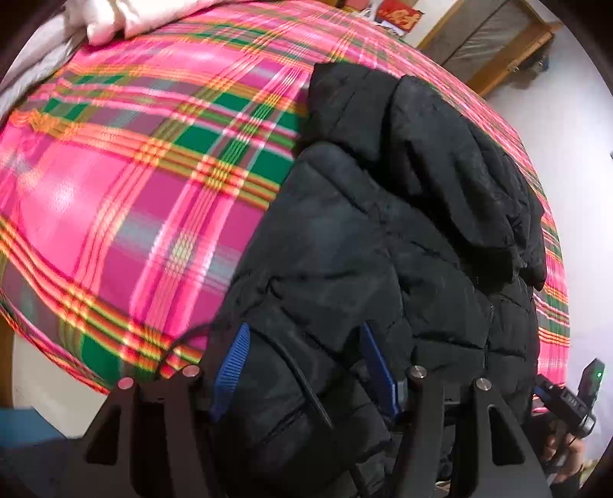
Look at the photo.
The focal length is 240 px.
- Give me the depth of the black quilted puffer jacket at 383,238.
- 162 mm
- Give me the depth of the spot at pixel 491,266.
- 194 mm
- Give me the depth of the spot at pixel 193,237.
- 152 mm
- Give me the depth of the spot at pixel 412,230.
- 178 mm
